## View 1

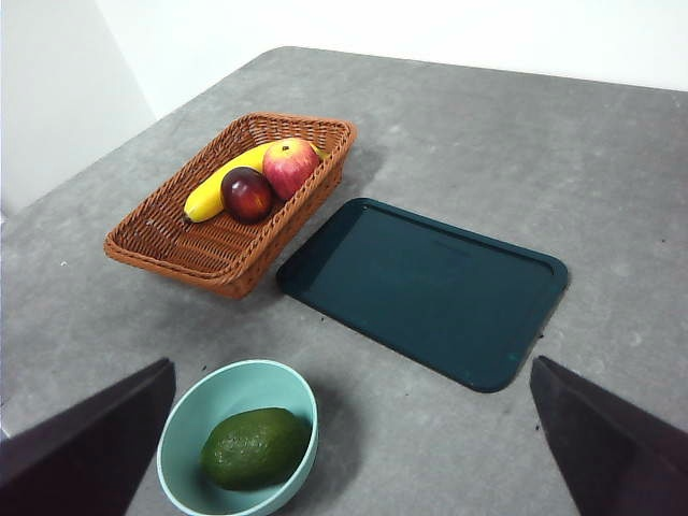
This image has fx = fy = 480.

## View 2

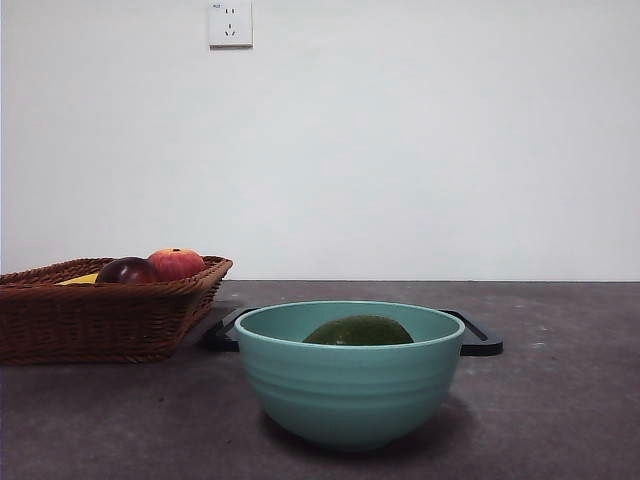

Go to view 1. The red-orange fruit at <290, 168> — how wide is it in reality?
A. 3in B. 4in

A.

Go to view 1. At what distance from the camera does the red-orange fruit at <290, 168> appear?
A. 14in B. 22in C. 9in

B.

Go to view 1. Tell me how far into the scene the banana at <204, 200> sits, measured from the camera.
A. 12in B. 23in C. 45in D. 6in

B.

